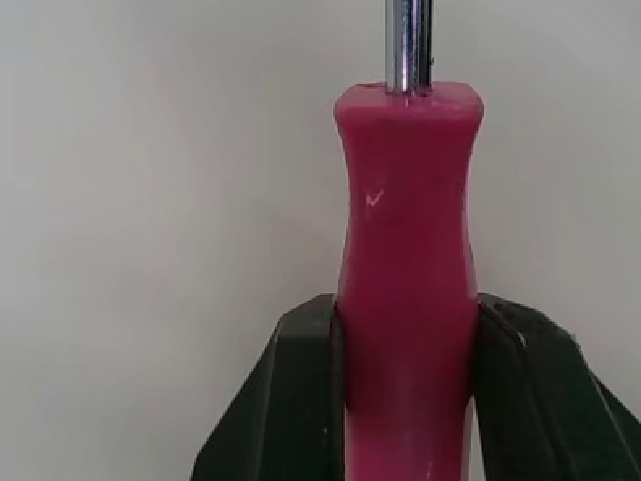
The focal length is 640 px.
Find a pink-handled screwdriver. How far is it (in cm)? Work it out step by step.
Location: (407, 297)
Opposite edges: (348, 229), (465, 229)
Size in the image = 465 - 348 = 117 px
Actual size: about 1.5 cm
Distance = focal length * actual size / size in the image = 640 * 1.5 / 117 = 8.2 cm
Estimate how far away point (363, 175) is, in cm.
8.1
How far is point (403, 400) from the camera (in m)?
0.088
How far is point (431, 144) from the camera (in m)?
0.077
